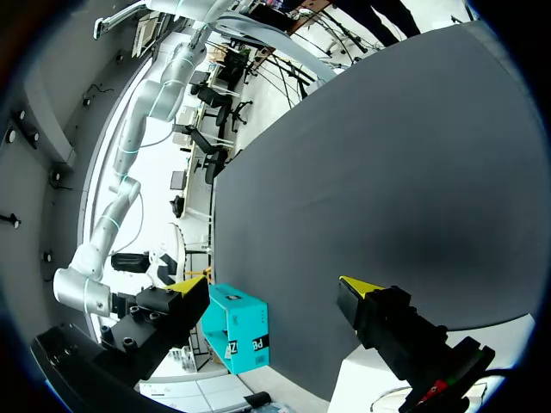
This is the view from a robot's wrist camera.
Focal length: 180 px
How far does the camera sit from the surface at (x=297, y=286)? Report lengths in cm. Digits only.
48.3
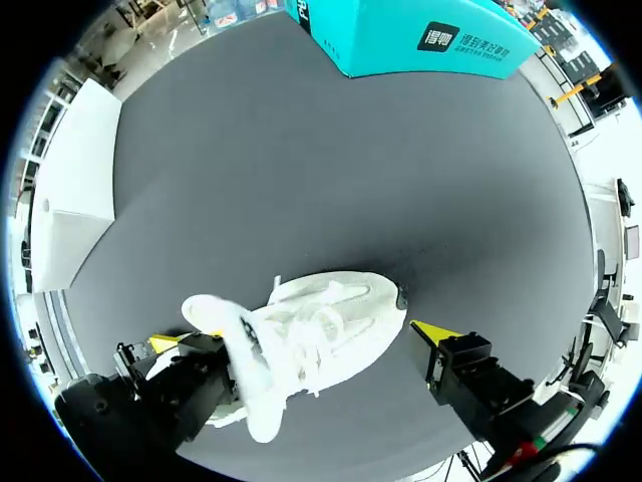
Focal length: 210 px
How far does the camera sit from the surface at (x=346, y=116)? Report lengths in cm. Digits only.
21.0
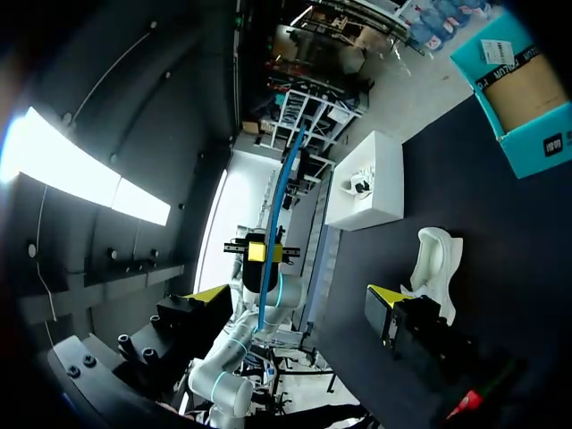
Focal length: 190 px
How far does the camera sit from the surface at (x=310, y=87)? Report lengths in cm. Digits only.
262.1
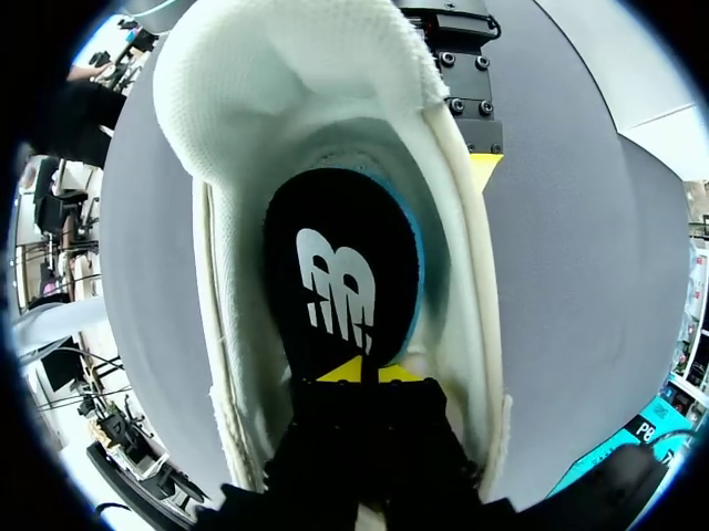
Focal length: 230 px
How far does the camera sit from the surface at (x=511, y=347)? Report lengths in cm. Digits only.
12.8
